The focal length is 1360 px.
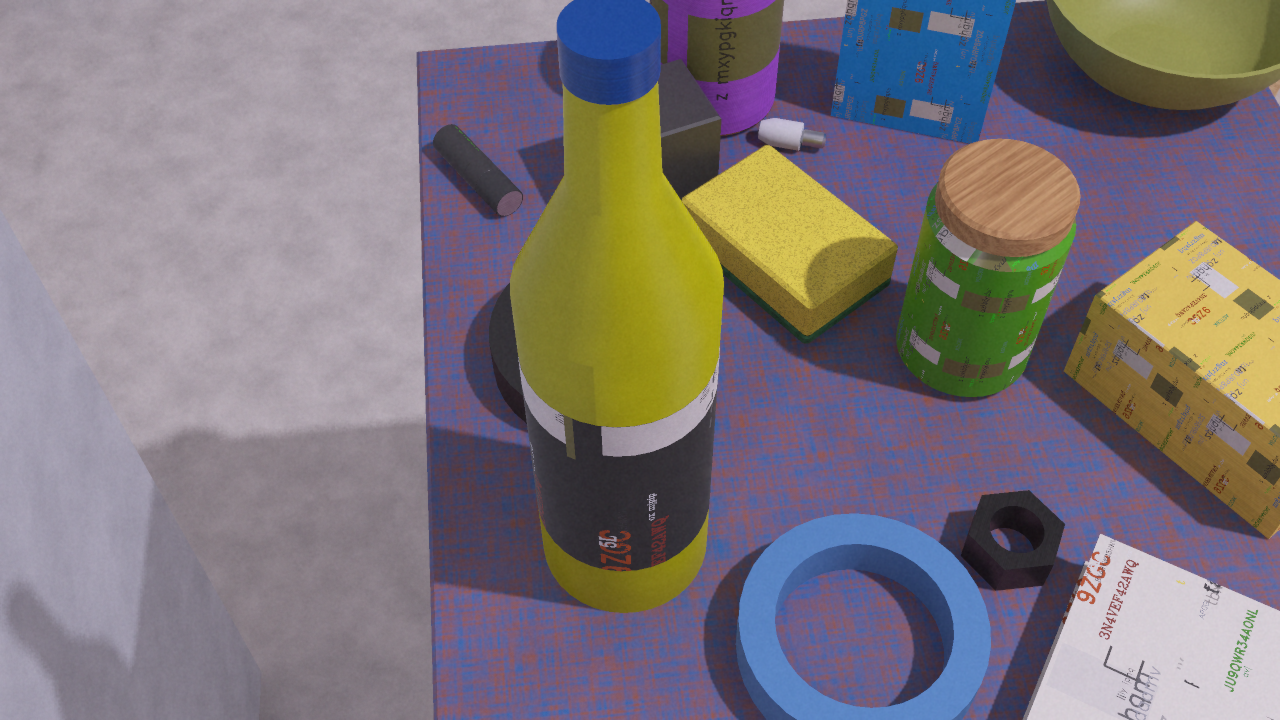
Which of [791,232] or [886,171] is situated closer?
[791,232]

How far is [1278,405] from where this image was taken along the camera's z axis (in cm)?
59.7

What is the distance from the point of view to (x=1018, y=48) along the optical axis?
831 millimetres

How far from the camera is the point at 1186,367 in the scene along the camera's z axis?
61.2cm

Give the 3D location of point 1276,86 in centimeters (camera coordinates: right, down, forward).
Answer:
(96.2, -41.3, 205.0)

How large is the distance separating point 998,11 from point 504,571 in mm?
383

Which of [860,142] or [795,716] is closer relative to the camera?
[795,716]

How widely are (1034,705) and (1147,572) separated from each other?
0.085 metres

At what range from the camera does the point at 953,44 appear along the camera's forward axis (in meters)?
0.731

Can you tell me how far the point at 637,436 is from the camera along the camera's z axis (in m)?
0.493

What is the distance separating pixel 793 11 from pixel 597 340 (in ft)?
6.076

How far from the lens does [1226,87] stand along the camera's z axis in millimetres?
737

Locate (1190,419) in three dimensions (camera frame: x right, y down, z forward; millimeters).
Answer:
(255, 28, 628)

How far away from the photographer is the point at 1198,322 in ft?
2.050

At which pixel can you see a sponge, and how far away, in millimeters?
(791, 243), 696 millimeters

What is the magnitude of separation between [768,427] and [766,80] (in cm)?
21.6

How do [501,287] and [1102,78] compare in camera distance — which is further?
[1102,78]

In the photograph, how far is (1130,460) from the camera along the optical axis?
0.654 m
